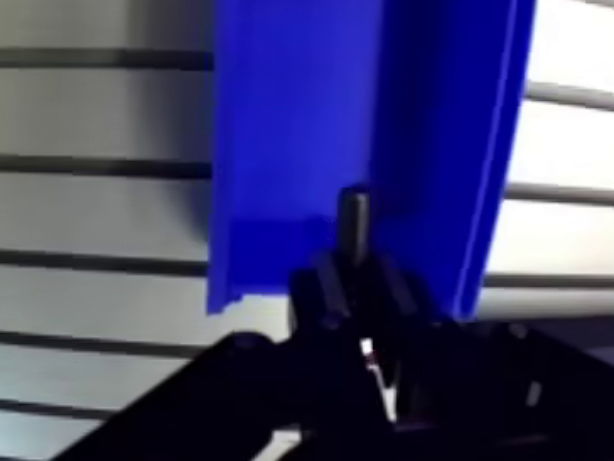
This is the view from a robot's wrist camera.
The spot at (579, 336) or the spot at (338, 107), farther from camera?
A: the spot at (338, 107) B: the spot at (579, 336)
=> B
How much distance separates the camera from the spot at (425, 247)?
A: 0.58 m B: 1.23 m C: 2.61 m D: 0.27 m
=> D
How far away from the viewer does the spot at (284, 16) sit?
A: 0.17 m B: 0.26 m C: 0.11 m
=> B
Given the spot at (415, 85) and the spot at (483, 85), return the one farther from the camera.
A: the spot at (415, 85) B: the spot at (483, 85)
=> A
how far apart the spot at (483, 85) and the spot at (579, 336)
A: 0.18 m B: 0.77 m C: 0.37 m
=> A
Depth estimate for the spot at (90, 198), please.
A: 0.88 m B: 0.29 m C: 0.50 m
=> B
